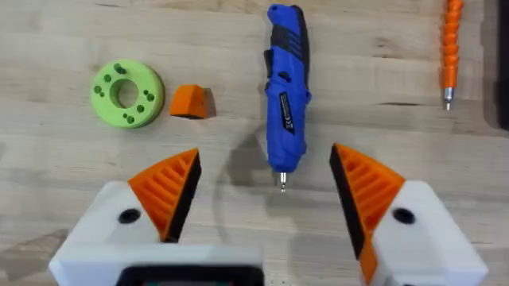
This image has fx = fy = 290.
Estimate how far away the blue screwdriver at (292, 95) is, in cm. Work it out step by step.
Actual size ≈ 5.4 cm
Edge pixels: (266, 96), (310, 95)
Size in the image = √((310 - 266)² + (96 - 95)²) = 44 px
Depth = focal length · actual size / size in the image = 290 · 5.4 / 44 = 35.6 cm
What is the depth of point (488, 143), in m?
0.375
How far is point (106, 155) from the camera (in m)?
0.393
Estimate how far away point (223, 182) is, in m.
0.388
